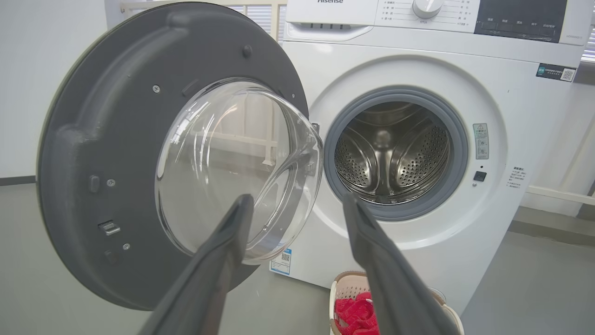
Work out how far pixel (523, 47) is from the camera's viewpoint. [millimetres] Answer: about 406 mm
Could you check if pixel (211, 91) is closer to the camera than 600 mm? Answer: yes
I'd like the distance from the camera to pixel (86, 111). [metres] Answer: about 0.200 m
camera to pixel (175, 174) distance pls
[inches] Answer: about 10.5 in
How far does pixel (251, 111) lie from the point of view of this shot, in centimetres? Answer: about 33.5 cm
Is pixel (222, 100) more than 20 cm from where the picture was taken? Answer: yes
